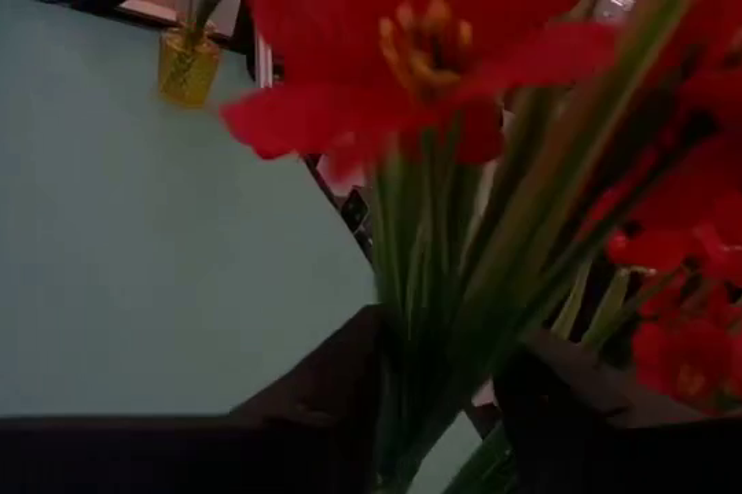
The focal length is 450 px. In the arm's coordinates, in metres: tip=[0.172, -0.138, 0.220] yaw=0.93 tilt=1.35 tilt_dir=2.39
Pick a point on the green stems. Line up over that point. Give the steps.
Green stems: at (429, 358)
Where the gripper would land: below the picture
Gap right in the picture ~ -0.009 m
Gap up in the picture ~ -0.020 m (measured in the arm's xy plane; from this camera angle, the point appears above the landing spot)
Picture right, in the arm's axes = (cos(yaw), sin(yaw)) = (cos(0.93), sin(0.93)) = (0.598, 0.802)
Picture up, in the arm's axes = (-sin(yaw), cos(yaw)) = (-0.802, 0.598)
Move = gap right * picture right + gap up * picture up = -0.009 * (0.598, 0.802) + (-0.020) * (-0.802, 0.598) = (0.011, -0.019) m
Target = tip + move = (0.172, -0.138) + (0.011, -0.019) = (0.183, -0.157) m
Distance to move = sqrt(0.011**2 + (-0.019)**2) = 0.022 m
Already lined up (within 0.02 m)? 0.022 >= 0.02, so no
